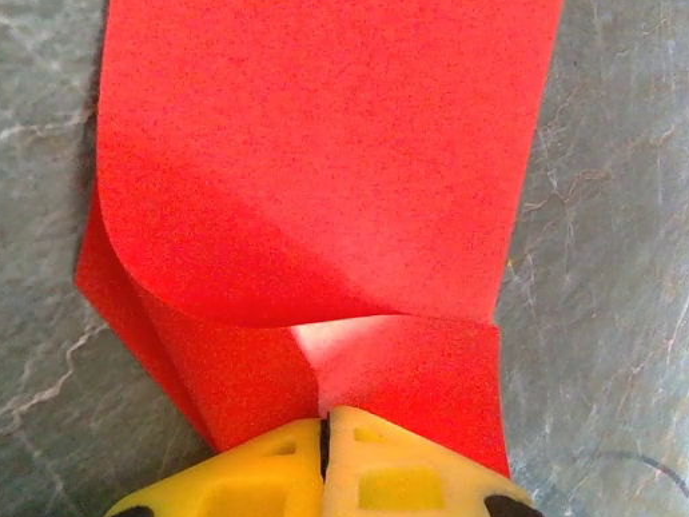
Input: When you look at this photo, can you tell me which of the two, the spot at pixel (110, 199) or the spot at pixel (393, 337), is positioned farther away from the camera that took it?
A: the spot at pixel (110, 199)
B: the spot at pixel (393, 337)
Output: B: the spot at pixel (393, 337)
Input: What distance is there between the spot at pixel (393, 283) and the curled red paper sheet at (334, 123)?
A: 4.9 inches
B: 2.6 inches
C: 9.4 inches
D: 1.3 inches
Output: D: 1.3 inches
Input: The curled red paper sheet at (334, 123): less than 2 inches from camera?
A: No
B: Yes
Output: A: No
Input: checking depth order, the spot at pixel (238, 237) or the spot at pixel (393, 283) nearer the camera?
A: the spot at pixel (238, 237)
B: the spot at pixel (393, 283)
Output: A: the spot at pixel (238, 237)
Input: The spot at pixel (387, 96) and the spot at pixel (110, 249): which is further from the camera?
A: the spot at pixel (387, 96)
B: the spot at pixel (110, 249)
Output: A: the spot at pixel (387, 96)
